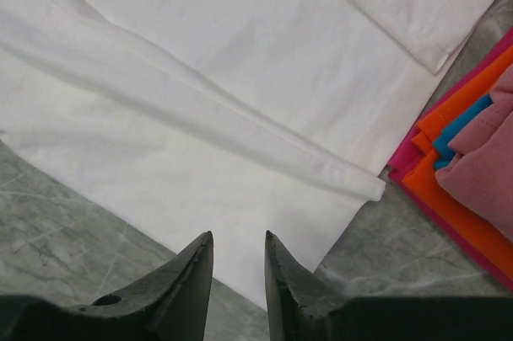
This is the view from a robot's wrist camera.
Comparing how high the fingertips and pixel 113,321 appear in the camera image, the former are higher.
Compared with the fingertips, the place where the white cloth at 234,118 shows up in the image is higher.
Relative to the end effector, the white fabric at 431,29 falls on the right.
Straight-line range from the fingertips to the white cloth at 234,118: 0.095 m.
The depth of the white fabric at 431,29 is 0.201 m.
